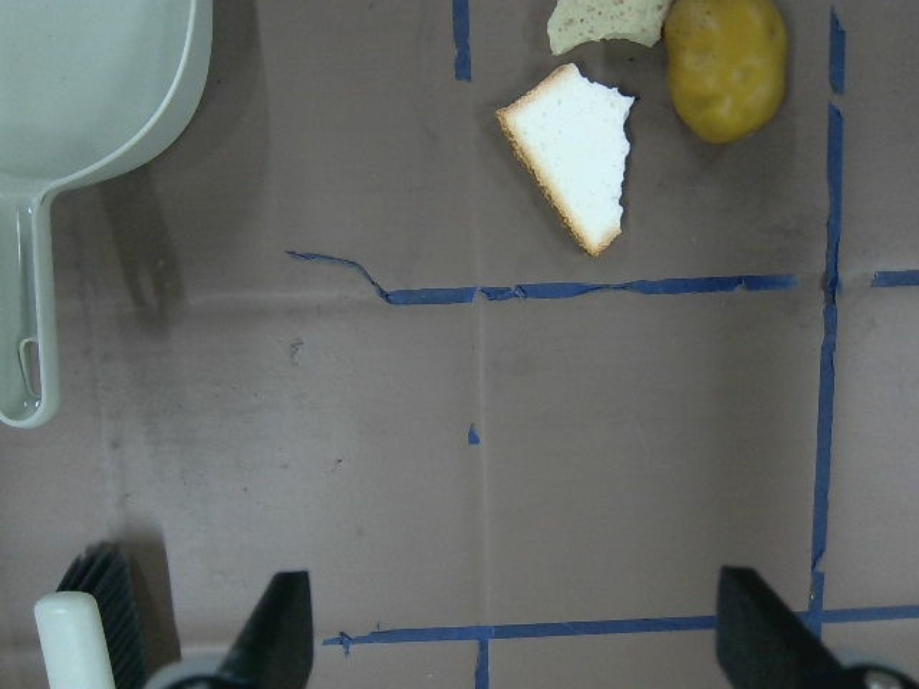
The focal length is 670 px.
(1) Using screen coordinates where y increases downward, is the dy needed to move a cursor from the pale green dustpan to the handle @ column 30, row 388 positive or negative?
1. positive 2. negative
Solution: 1
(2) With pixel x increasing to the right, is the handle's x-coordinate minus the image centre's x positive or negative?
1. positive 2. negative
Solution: 2
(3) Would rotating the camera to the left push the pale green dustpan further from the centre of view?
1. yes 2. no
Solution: 2
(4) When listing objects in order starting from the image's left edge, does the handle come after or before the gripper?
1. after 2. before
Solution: 2
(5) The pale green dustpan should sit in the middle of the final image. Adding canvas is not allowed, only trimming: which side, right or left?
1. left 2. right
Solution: 2
